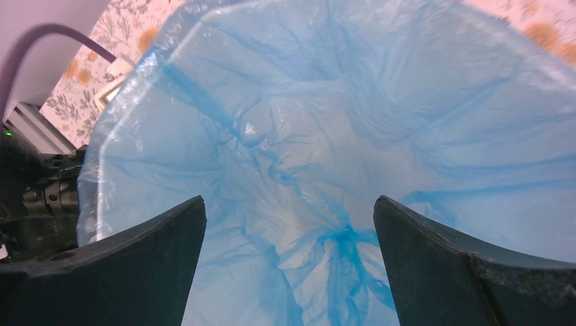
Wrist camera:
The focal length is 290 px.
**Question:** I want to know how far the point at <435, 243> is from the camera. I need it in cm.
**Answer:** 8.6 cm, roughly.

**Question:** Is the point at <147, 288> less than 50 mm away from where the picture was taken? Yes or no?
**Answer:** no

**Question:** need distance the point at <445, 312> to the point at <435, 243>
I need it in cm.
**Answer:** The distance is about 1.8 cm.

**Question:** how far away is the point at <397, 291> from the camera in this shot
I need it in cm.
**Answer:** Its depth is about 11.7 cm.

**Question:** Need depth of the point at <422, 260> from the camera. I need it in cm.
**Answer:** I'd say 9.4 cm.

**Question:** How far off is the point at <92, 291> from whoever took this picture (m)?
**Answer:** Estimated at 0.065 m.

